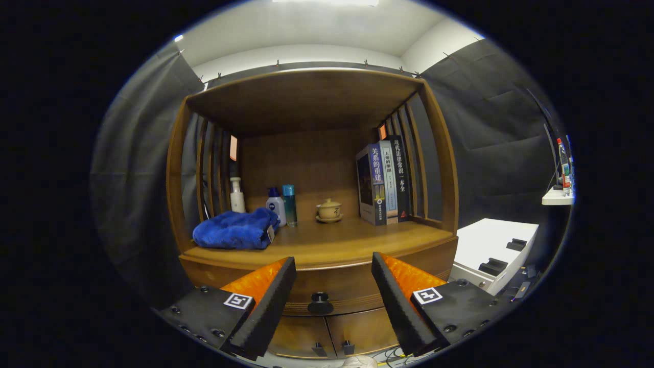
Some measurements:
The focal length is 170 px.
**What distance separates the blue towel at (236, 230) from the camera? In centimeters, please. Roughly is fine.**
28 centimeters

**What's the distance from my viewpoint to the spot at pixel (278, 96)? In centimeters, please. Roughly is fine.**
33 centimeters

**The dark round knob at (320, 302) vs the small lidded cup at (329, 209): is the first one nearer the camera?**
yes

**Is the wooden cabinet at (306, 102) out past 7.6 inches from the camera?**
yes

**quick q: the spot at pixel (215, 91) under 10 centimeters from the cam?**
no

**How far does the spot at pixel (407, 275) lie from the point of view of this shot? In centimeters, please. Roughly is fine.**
10 centimeters

